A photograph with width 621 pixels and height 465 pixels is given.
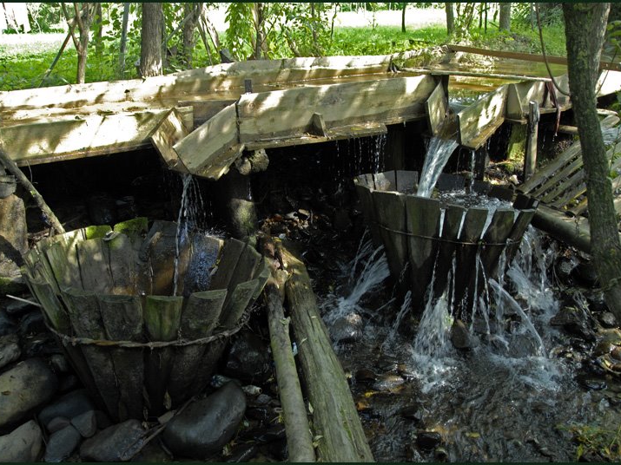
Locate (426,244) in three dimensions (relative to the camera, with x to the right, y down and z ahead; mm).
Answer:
(1131, 114, 5671)

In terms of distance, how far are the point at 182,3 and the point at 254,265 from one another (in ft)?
22.8

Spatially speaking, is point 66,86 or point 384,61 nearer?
point 66,86

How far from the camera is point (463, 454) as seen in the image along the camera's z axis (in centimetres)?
442

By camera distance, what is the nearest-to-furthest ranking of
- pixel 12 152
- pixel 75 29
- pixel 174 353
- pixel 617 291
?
pixel 617 291
pixel 174 353
pixel 12 152
pixel 75 29

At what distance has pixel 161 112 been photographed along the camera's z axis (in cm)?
586

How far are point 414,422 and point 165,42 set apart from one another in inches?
264

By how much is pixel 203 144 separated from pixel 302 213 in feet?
7.04

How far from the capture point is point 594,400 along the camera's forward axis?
16.4ft

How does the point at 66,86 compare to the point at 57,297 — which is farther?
the point at 66,86

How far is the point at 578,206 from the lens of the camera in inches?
262

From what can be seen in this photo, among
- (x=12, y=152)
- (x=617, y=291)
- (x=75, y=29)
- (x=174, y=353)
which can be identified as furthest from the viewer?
(x=75, y=29)

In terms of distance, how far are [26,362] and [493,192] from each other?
520cm

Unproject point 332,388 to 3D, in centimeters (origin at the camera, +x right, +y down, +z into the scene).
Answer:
(16, 114, 427)

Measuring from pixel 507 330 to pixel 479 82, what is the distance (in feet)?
19.7

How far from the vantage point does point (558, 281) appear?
6788 millimetres

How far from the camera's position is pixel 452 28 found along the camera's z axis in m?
17.1

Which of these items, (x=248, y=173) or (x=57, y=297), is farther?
(x=248, y=173)

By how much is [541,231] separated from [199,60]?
23.8ft

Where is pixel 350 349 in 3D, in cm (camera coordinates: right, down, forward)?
(39, 113, 567)

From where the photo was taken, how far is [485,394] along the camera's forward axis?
507 centimetres

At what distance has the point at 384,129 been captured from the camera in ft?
22.6

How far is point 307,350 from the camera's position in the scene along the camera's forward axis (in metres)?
4.75
